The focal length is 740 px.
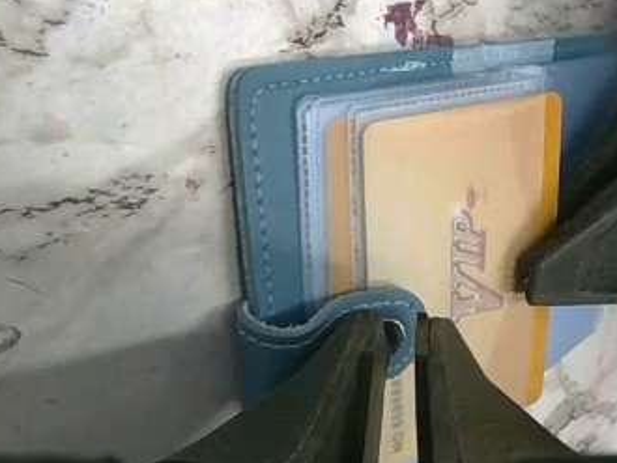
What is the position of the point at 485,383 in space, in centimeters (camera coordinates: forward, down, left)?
(10.0, 2.1, -2.5)

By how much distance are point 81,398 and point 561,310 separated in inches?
6.21

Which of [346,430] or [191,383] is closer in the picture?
[346,430]

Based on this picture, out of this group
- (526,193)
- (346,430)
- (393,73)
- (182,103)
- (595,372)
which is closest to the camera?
(346,430)

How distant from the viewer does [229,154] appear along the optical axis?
0.432 ft

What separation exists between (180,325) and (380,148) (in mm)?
56

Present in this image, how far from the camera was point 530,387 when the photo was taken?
207 mm

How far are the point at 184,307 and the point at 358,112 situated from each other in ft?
0.172

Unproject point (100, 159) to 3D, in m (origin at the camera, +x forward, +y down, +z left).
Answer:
(0.115, -0.011, 0.030)

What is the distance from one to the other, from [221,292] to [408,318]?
4.9cm

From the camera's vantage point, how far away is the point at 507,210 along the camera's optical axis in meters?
0.181

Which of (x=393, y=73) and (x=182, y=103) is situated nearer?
(x=182, y=103)

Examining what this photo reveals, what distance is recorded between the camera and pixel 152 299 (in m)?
0.127

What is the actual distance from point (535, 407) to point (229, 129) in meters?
0.168

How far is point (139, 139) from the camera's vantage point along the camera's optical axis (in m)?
0.119

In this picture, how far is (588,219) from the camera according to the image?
0.543 feet

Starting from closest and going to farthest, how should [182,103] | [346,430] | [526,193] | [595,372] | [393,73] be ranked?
[346,430] → [182,103] → [393,73] → [526,193] → [595,372]

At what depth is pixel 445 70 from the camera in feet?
0.556

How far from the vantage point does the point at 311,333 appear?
0.476 feet

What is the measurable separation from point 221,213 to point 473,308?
0.264 ft

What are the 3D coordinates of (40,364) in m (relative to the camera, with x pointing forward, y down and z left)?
(0.116, 0.020, 0.039)

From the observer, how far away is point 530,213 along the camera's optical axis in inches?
7.32

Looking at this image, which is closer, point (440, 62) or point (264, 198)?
point (264, 198)
